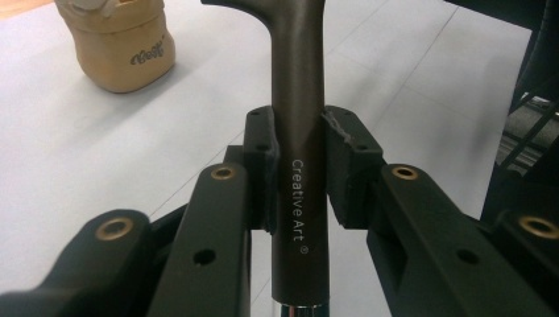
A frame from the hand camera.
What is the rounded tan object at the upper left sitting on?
It is sitting on a flat, pale whitish surface.
Which of these is closer to the viewer: the spot at pixel x=277, y=116 or the spot at pixel x=471, y=185? Use a full sentence.
For the spot at pixel x=277, y=116 versus the spot at pixel x=471, y=185, closer to the camera is the spot at pixel x=277, y=116.
Find the distance between the handle @ x=299, y=152 and the camera. A rough figure will do. Use a full sentence.
The estimated depth of the handle @ x=299, y=152 from the camera is 92 mm.
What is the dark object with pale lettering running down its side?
It looks like a dark, cylindrical handle with a curved arm sticking out to the left near its top.
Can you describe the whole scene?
Black gripper jaws close in from both sides on an upright dark metallic piece marked "Creative Art". Behind it is a pale surface with thin lines across it, and a tan object with dark writing stands at the upper left. Dark shapes are visible at the right edge.
Estimate the real-world distance between the handle @ x=299, y=152 and the spot at pixel x=318, y=69. A rough figure will do. Use a full sentence.
The straight-line distance between the handle @ x=299, y=152 and the spot at pixel x=318, y=69 is 28 mm.
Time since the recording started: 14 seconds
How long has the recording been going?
The recording has been going for 14 seconds.
does the spot at pixel x=318, y=69 exceed 40 mm in distance from the camera
Reply YES or NO.
YES
